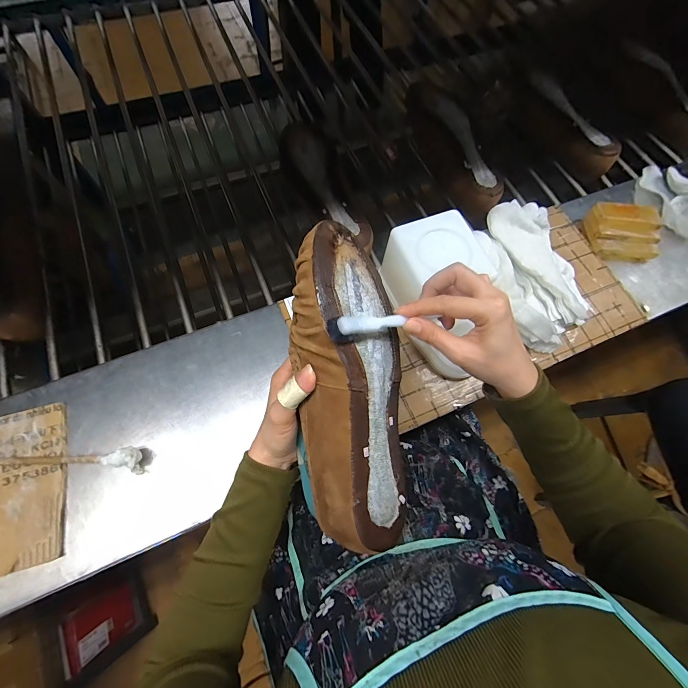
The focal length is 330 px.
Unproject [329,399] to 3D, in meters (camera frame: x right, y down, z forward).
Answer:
(-0.012, 0.046, 0.271)

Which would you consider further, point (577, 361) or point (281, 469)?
point (577, 361)

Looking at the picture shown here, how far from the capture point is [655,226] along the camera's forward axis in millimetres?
518

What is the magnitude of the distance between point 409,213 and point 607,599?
569mm

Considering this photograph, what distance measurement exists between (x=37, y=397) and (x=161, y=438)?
0.564ft

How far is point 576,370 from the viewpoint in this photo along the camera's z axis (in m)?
1.276

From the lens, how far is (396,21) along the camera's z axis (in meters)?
0.899

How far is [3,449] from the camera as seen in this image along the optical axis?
1.264ft

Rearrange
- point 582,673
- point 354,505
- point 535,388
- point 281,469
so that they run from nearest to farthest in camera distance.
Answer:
point 582,673 → point 354,505 → point 535,388 → point 281,469

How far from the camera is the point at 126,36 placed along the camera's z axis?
31.42 inches

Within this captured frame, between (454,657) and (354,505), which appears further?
(354,505)

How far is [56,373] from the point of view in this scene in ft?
1.560

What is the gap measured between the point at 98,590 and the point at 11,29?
136.9 centimetres

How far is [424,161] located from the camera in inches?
25.41

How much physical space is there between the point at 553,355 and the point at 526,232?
179 mm

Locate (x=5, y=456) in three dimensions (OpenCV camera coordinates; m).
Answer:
(-0.393, 0.131, 0.382)

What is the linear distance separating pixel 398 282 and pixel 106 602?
1083 millimetres

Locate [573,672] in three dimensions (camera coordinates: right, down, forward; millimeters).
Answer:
(111, 159, 159)

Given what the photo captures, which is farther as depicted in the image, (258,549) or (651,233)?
(651,233)

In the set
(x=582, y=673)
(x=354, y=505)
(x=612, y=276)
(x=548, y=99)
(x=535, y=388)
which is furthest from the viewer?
(x=548, y=99)

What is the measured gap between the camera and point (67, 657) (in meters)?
0.712

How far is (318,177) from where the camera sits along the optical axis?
54.8 cm

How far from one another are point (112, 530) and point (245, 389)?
20.9 centimetres
